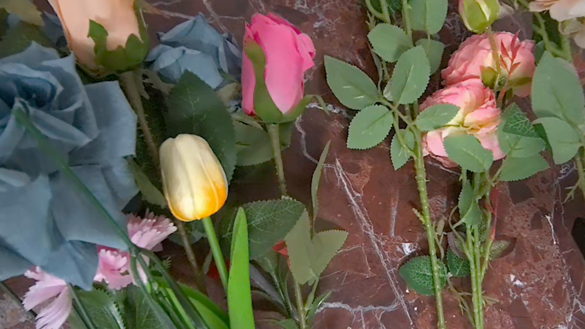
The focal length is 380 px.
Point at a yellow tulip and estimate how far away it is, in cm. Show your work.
Location: (192, 173)
Opposite edges: (163, 183), (223, 169)
Size in the image = sqrt((223 - 163)^2 + (183 - 169)^2) = 62 px
Real size: about 3.1 cm
Depth = focal length * real size / size in the image = 380 * 3.1 / 62 = 19.0 cm
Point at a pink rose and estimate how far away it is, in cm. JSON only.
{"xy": [288, 50], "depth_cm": 21.6}
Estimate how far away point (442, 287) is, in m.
0.318
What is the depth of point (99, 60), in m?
0.188
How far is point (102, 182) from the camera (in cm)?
16.5
